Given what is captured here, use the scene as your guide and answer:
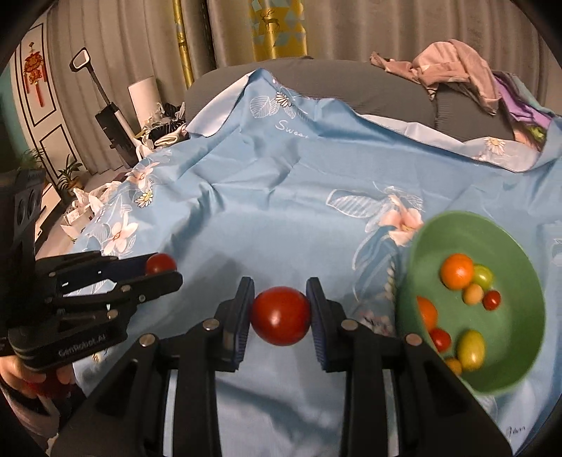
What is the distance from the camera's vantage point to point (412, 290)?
13.7cm

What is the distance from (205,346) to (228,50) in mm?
1096

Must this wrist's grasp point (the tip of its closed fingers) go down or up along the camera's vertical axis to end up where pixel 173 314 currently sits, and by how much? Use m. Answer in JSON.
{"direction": "down", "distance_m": 0.064}

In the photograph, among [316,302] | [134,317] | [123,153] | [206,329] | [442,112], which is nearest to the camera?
[206,329]

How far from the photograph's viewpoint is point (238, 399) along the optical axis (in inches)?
5.45

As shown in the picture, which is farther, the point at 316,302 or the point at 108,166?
the point at 108,166

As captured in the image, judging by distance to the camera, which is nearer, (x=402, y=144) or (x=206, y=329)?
(x=206, y=329)

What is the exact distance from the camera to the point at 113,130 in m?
0.928

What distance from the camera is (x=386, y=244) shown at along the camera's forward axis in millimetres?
226

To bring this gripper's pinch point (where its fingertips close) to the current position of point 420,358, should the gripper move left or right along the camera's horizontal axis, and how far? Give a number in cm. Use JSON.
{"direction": "right", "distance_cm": 4.7}

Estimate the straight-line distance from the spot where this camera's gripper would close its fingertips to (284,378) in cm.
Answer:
10.8

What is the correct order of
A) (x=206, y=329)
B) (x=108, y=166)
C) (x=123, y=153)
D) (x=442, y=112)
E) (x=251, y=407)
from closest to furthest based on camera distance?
(x=206, y=329)
(x=251, y=407)
(x=442, y=112)
(x=123, y=153)
(x=108, y=166)

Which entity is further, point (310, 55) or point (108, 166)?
point (108, 166)

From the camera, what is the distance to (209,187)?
0.332 metres

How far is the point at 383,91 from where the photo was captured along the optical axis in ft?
1.351

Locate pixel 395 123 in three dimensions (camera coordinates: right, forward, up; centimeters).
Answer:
(27.0, 41.8, 25.5)

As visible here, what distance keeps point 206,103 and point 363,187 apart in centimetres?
54.0

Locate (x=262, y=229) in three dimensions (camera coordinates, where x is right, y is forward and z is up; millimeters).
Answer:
(-28, 305, 1)

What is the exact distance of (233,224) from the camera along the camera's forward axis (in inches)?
12.50

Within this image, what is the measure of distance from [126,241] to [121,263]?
8.90 inches

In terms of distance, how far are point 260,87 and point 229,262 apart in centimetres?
47.4

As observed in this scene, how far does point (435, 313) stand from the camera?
0.156m

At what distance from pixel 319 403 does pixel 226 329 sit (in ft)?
0.449

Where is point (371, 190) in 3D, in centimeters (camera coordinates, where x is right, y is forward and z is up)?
(14.8, 33.5, 6.6)

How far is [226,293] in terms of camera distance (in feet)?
0.785

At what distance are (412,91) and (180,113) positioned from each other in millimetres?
732

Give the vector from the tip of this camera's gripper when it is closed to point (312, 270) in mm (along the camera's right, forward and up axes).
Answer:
(34, 122, -11)
